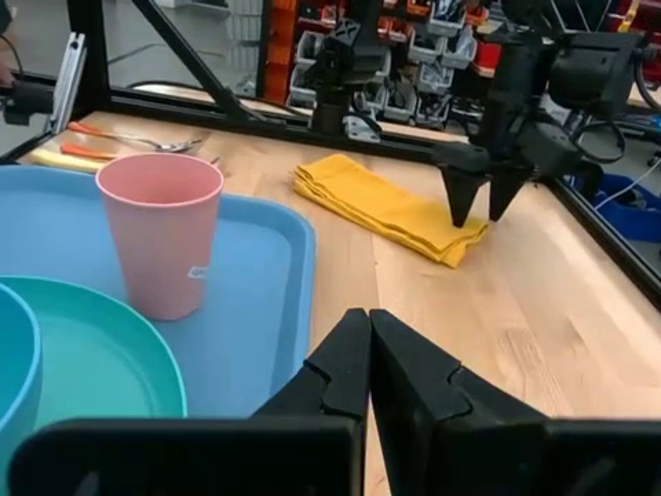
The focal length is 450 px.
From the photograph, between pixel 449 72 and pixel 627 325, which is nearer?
pixel 627 325

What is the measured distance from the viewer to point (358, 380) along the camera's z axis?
2.67 inches

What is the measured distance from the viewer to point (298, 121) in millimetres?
724

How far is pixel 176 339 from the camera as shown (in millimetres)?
323

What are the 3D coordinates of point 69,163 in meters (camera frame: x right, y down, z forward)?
(-0.304, -0.099, 0.510)

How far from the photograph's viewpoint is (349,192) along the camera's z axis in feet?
1.817

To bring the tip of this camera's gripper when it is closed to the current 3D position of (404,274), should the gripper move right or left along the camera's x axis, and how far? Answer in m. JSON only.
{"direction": "right", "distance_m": 0.065}

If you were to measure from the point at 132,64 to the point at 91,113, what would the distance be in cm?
309.9

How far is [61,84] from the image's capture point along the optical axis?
0.600 meters

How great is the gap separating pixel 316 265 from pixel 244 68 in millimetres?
2442

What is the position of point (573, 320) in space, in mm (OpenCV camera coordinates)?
(232, 69, 427)

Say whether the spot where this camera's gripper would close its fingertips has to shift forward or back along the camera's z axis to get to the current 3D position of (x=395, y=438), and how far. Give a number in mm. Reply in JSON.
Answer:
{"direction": "back", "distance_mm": 32}

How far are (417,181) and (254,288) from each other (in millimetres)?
350

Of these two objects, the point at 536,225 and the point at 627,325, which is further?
the point at 536,225

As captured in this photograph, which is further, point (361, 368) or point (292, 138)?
point (292, 138)

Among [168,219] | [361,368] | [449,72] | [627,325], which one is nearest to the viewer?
[361,368]

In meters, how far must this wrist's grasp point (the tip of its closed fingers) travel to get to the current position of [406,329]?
0.022

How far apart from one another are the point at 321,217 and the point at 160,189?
0.217 m

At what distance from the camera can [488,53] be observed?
2.163 meters

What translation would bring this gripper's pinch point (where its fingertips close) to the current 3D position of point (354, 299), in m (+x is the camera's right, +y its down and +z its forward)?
(0.013, 0.027, 0.290)

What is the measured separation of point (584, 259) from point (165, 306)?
18.70 inches

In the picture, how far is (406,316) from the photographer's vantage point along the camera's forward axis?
0.391m

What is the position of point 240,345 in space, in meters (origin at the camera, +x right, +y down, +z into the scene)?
(-0.067, 0.072, 0.330)

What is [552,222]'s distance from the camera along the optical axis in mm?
607

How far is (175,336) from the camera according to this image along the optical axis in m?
0.325

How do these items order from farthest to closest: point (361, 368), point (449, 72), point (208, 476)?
point (449, 72)
point (361, 368)
point (208, 476)

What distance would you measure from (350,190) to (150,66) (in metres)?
3.313
